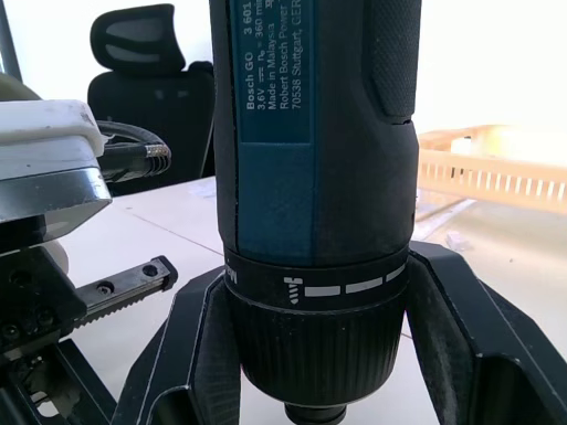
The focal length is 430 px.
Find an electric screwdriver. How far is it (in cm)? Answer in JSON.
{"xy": [316, 148], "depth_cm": 6.7}
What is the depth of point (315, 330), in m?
0.077
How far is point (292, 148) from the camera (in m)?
0.068
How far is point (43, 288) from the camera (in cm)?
12.7
